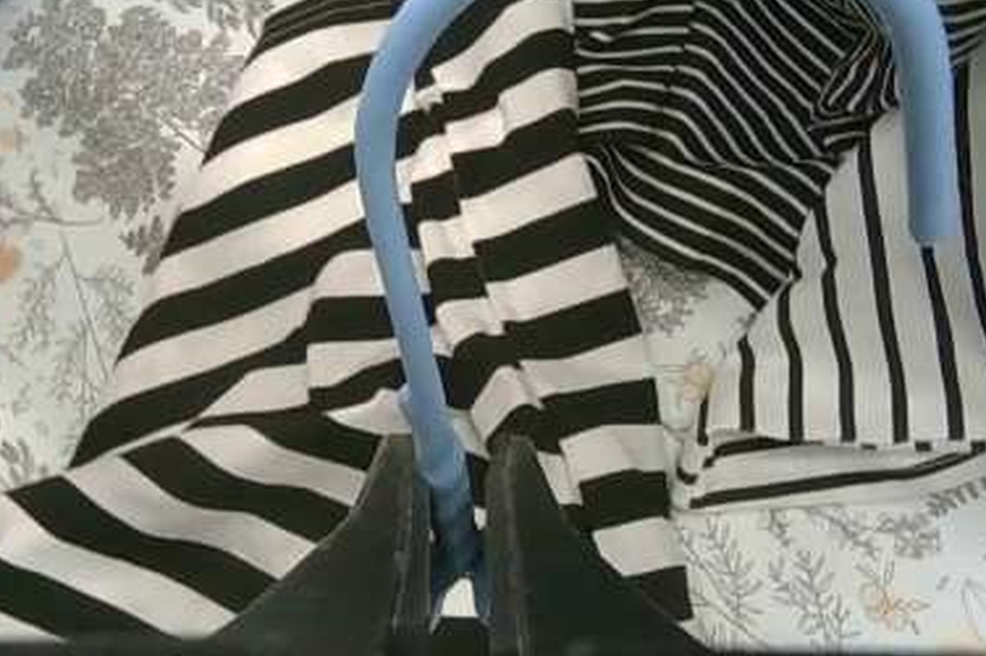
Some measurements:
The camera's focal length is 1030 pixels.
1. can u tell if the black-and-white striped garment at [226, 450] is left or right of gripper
left
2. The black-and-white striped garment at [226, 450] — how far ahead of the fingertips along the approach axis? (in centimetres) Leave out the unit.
13.5
